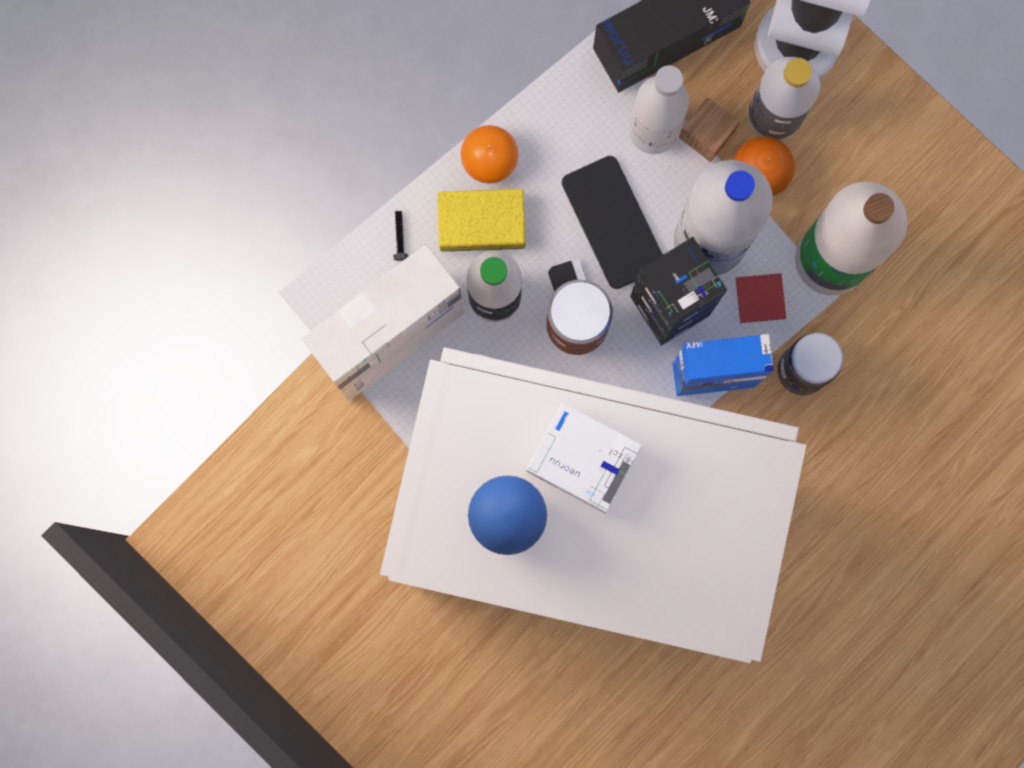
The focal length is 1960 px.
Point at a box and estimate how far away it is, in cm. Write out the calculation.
Pixel: (583, 458)
Edge pixels: (544, 437), (623, 479)
Size in the image = sqrt((623 - 544)^2 + (479 - 437)^2) = 89 px
True size ≈ 8.2 cm
Depth = focal length * true size / size in the image = 1960 * 8.2 / 89 = 180.6 cm
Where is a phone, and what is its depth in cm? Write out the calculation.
Pixel: (611, 220)
Edge pixels: (586, 234), (640, 209)
Size in the image = sqrt((640 - 586)^2 + (234 - 209)^2) = 60 px
True size ≈ 7.2 cm
Depth = focal length * true size / size in the image = 1960 * 7.2 / 60 = 235.2 cm
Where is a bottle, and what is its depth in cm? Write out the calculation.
Pixel: (783, 98)
Edge pixels: (758, 86), (808, 111)
Size in the image = sqrt((808 - 758)^2 + (111 - 86)^2) = 56 px
True size ≈ 6.4 cm
Depth = focal length * true size / size in the image = 1960 * 6.4 / 56 = 224.0 cm
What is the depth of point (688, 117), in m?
2.37
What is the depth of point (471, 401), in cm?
185.4
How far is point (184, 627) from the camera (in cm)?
211.4
